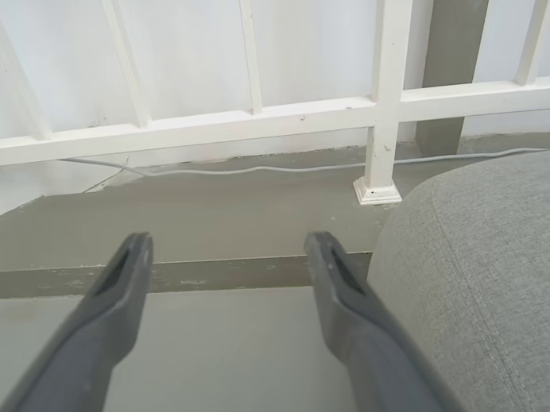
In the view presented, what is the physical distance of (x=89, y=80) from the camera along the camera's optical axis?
2.734 feet

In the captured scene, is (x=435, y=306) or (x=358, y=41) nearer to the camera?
(x=435, y=306)

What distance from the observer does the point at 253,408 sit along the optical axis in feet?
1.694

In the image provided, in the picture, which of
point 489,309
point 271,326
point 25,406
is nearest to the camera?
point 25,406

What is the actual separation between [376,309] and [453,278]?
22.3 centimetres

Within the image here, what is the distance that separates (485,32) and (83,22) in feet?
2.560

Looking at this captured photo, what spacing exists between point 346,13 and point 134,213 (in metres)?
0.581

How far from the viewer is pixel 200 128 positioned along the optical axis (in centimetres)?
64.7

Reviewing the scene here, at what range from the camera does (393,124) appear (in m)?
0.662

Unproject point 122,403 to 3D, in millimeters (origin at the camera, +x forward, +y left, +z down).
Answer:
(526, 215, 284)

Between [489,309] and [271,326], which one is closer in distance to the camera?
[489,309]

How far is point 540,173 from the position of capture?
0.325 m

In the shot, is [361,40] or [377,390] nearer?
[377,390]

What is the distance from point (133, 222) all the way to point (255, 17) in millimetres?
480

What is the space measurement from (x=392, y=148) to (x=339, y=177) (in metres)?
0.150

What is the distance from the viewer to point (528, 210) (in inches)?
11.55

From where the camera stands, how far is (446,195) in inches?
13.48

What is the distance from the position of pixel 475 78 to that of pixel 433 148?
0.152 m

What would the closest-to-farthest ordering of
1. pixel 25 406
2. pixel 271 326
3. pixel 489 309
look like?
1. pixel 25 406
2. pixel 489 309
3. pixel 271 326

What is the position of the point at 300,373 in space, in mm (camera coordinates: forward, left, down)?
(553, -35, 235)

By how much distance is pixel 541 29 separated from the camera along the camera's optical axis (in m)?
0.594

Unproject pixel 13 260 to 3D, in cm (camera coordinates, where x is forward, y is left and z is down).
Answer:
(68.1, 50.0, 10.6)

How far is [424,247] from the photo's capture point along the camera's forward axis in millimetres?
320
